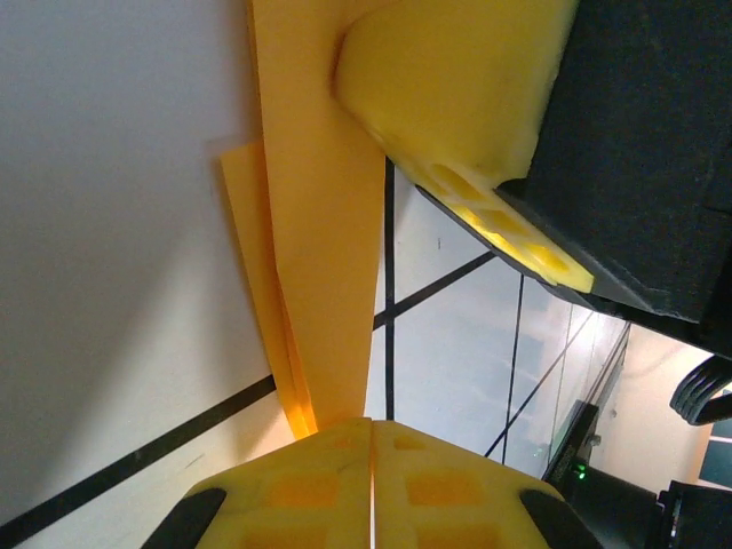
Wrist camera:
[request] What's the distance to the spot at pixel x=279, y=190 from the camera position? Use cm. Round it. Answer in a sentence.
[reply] Along the camera's viewing axis, the spot at pixel x=279, y=190 is 8 cm out.
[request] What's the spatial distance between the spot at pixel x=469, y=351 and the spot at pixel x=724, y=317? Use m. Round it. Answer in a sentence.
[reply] The vector from the spot at pixel x=469, y=351 to the spot at pixel x=724, y=317 has a length of 0.09 m.
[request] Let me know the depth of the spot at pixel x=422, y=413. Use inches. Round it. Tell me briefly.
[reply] The spot at pixel x=422, y=413 sits 6 in from the camera.
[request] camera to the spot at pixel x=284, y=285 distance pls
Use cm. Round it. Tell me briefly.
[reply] The depth of the spot at pixel x=284, y=285 is 8 cm.
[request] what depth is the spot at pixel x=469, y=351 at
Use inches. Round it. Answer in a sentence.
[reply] The spot at pixel x=469, y=351 appears at a camera distance of 7 in.
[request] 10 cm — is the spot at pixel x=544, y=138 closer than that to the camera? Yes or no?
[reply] yes
